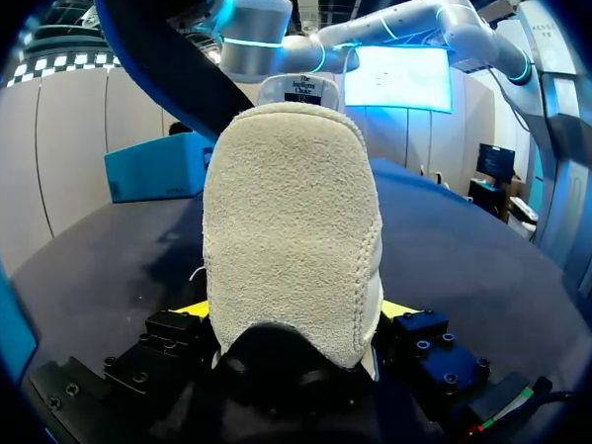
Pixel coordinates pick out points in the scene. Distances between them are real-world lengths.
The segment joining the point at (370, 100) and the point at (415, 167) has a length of 87 cm.
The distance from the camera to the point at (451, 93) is 113 cm.
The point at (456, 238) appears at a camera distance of 22 cm.
